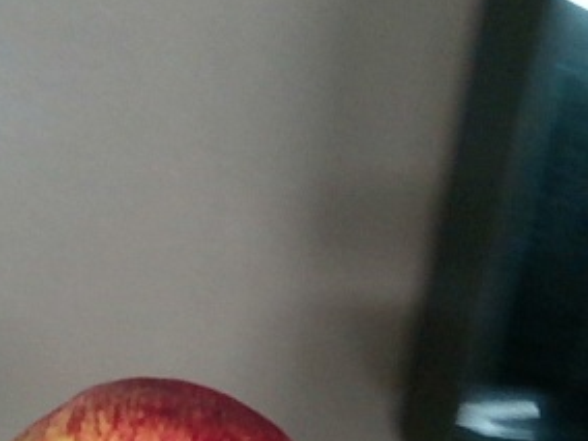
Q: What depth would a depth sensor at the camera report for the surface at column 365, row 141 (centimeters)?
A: Maybe 39.2 cm.
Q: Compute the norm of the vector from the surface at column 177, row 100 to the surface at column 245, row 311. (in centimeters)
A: Estimated: 10.6 cm.
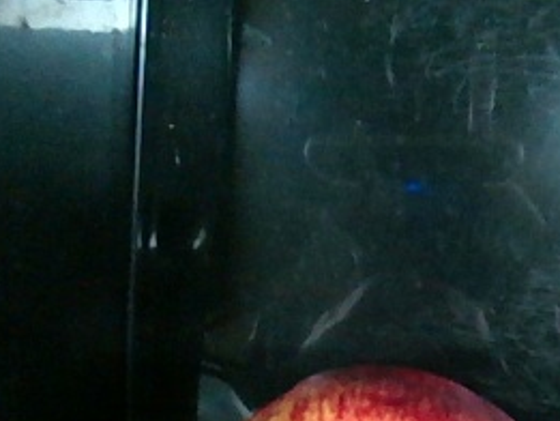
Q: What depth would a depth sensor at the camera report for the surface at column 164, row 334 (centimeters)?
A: Maybe 21.2 cm.
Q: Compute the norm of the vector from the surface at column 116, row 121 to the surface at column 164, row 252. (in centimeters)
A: Estimated: 3.3 cm.
